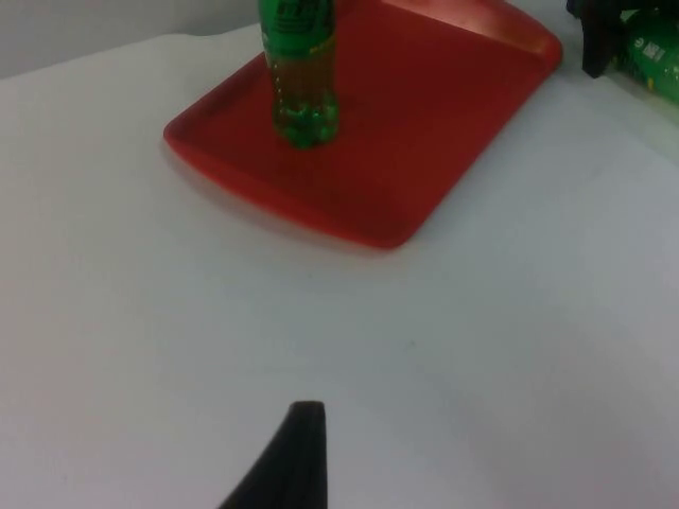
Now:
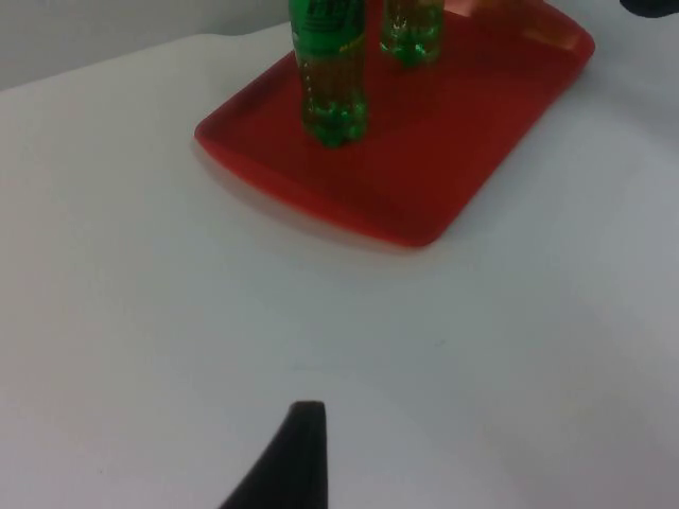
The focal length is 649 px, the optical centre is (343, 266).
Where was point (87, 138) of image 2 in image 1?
[53, 139]
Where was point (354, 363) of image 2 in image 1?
[327, 365]
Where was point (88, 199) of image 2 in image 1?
[54, 202]
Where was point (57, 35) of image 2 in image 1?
[22, 35]
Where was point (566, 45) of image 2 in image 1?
[534, 48]
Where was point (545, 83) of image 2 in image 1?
[514, 85]
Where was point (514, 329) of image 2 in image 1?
[485, 329]
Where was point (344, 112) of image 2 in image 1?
[315, 114]
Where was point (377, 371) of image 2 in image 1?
[349, 373]
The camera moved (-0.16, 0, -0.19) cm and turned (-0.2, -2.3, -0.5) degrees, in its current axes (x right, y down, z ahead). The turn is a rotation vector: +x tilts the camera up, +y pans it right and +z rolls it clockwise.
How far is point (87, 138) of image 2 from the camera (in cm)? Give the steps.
Same point in image 1: (53, 139)
Lens distortion: small
With the camera's turn undone = (53, 139) rotated by (0.2, 2.3, 0.5) degrees = (85, 136)
Disparity in x = 85 - 87 = -2 px, too small to triangulate
Depth by eye ≈ 62.2 cm
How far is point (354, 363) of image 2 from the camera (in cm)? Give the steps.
Same point in image 1: (327, 365)
Lens distortion: small
With the camera's turn undone = (327, 365) rotated by (0.2, 2.3, 0.5) degrees = (352, 363)
Disparity in x = 352 - 354 = -2 px, too small to triangulate
Depth by eye ≈ 45.3 cm
